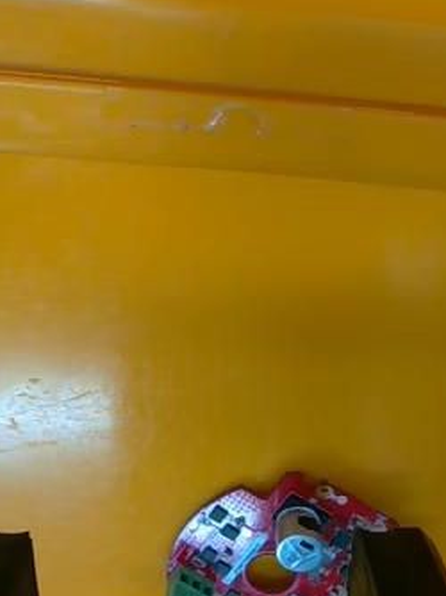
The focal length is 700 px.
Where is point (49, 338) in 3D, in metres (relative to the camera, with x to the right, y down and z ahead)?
(-0.056, 0.013, 0.225)

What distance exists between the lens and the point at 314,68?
127mm

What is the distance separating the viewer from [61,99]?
0.126m

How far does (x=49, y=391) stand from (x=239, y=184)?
9.5cm

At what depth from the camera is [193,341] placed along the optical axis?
22.9cm

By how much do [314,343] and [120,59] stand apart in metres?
0.133

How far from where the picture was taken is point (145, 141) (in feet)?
0.431

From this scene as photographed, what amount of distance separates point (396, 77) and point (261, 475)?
167 millimetres

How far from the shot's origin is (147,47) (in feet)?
0.402

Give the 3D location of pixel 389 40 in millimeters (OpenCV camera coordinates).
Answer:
(31, -47, 125)

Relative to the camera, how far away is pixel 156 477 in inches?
10.07

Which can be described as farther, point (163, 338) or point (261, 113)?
point (163, 338)

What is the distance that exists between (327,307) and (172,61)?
0.393 feet

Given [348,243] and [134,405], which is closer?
[348,243]

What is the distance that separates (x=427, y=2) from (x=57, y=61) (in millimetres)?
104

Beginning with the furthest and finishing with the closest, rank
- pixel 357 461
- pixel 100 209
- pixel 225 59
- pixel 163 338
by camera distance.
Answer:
pixel 357 461 > pixel 163 338 > pixel 100 209 > pixel 225 59

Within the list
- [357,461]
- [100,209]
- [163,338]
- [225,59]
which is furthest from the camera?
[357,461]

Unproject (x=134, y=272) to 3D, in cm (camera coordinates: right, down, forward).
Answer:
(-2.7, -0.8, 21.6)

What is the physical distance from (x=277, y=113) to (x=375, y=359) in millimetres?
127

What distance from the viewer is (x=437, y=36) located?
125 mm

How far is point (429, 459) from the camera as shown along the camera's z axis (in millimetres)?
260

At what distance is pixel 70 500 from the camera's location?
258 millimetres

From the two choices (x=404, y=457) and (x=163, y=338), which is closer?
(x=163, y=338)
